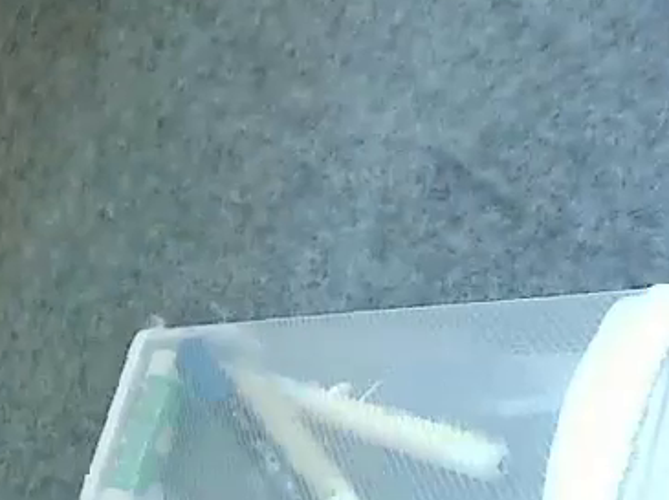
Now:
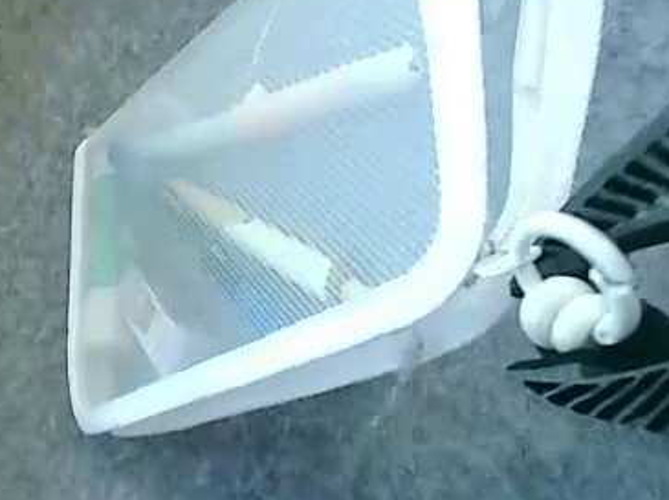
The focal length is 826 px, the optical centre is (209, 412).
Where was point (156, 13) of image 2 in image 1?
[128, 183]
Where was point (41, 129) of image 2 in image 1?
[22, 287]
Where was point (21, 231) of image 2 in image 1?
[6, 384]
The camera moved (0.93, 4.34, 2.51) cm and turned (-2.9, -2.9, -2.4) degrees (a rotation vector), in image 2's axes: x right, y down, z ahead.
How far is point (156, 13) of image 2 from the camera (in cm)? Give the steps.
Same point in image 1: (128, 183)
Lens distortion: small
With the camera's turn undone = (128, 183) rotated by (2.9, 2.9, 2.4) degrees = (180, 136)
Shift in y = 136 - 13 = 123 px
Pixels from centre = 136 - 412 = -276 px
Depth = (focal length × move down - pixels from centre × move ahead) / shift = (826 × 4.34 - (-276) × 2.51) / 123 = (3584.84 - (-692.76)) / 123 = 4277.6 / 123 = 34.8 cm
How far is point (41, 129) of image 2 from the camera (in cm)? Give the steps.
Same point in image 1: (22, 287)
Lens distortion: small
With the camera's turn undone = (22, 287) rotated by (2.9, 2.9, 2.4) degrees = (70, 238)
Shift in y = 238 - 129 = 109 px
Pixels from centre = 238 - 412 = -174 px
Depth = (focal length × move down - pixels from centre × move ahead) / shift = (826 × 4.34 - (-174) × 2.51) / 109 = (3584.84 - (-436.74)) / 109 = 4021.58 / 109 = 36.9 cm
